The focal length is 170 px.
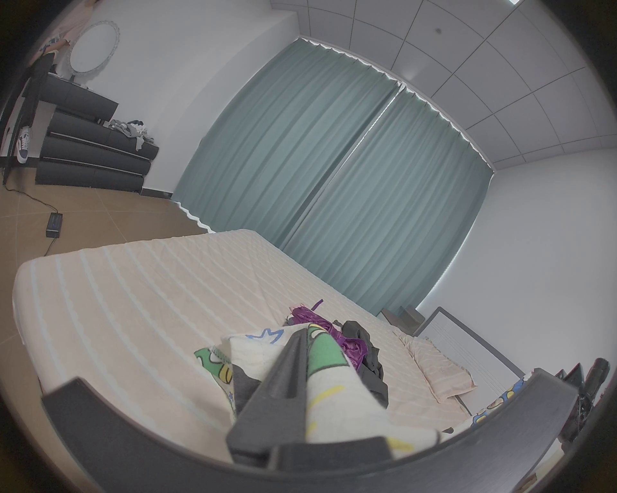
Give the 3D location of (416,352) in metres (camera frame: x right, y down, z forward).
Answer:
(0.800, 0.783, 0.959)

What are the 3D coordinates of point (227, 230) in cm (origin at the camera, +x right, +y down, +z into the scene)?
(-93.2, -18.3, 179.8)

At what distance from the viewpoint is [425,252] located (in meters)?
1.64

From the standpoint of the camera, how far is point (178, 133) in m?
1.27

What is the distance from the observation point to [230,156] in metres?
1.66

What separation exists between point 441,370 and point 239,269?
140.3 cm

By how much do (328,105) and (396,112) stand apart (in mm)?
786

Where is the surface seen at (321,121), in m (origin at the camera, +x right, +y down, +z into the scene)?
(0.142, -1.340, 1.532)

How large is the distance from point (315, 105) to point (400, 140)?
39.99 inches

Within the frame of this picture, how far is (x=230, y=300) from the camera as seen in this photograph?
0.51m

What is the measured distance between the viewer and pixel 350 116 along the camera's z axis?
1.50 meters

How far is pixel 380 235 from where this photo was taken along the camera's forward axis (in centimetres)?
165.1

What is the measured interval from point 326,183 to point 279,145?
0.68 metres

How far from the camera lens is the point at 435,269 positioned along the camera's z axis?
5.466 ft

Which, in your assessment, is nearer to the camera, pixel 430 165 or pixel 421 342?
pixel 421 342

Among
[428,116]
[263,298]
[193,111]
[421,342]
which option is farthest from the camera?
[428,116]

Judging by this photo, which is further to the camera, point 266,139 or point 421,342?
point 266,139

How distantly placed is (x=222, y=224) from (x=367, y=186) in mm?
1642

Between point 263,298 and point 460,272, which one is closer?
point 263,298

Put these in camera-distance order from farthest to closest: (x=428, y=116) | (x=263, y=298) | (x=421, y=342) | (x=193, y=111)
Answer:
1. (x=428, y=116)
2. (x=193, y=111)
3. (x=421, y=342)
4. (x=263, y=298)

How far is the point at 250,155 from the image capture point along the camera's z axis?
1.65m

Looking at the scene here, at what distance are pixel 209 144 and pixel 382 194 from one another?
2074mm

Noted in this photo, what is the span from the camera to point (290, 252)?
68.34 inches
